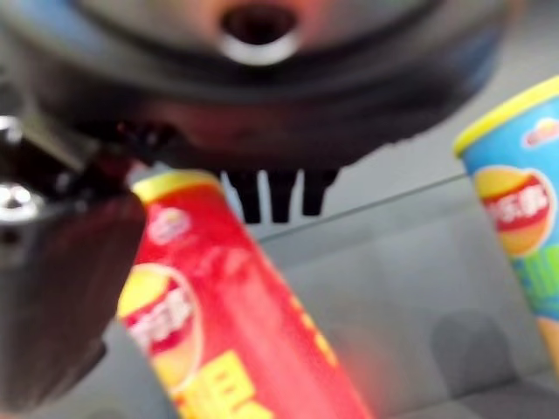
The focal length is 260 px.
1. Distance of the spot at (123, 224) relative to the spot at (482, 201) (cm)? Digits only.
21.4
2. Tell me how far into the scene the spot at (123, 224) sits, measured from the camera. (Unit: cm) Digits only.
7.6
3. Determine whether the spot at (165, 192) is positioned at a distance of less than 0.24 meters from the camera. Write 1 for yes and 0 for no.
1
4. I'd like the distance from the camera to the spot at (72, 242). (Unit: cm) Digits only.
6.4
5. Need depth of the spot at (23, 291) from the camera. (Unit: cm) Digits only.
6.1
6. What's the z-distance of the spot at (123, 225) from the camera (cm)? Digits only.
7.6
